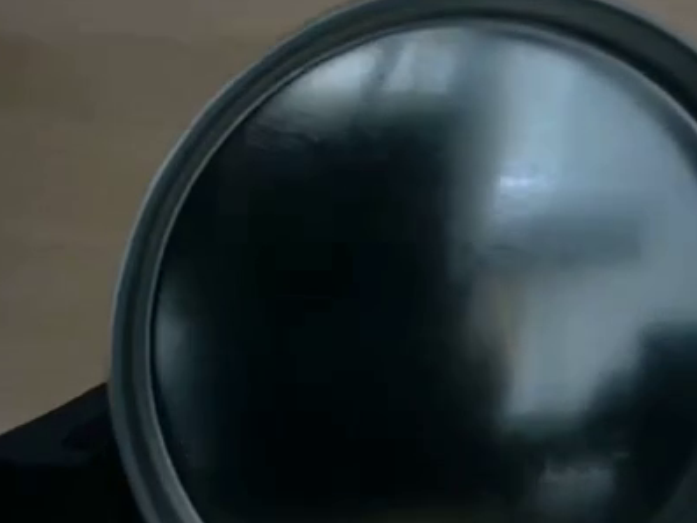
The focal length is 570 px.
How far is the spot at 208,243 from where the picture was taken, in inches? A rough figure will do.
2 in
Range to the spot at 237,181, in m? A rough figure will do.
0.06 m
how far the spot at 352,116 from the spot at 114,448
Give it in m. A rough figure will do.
0.04 m
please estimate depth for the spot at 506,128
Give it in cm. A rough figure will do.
6 cm
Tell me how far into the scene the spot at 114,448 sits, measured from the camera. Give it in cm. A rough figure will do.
6 cm
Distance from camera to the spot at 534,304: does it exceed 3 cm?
yep
